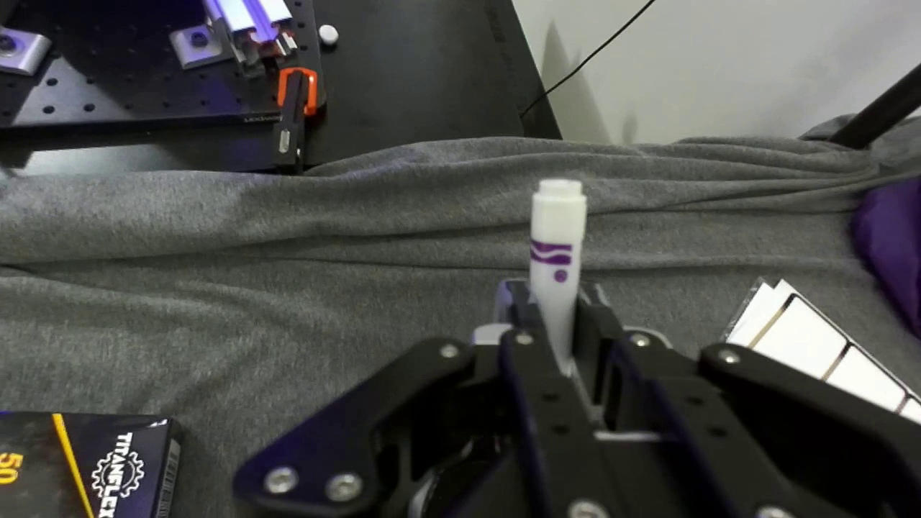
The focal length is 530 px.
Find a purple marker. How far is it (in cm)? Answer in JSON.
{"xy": [557, 209], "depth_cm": 15.0}
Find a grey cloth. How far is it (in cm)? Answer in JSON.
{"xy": [216, 293], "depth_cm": 33.7}
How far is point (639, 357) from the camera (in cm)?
12.1
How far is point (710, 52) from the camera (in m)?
0.786
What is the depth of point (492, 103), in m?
0.449
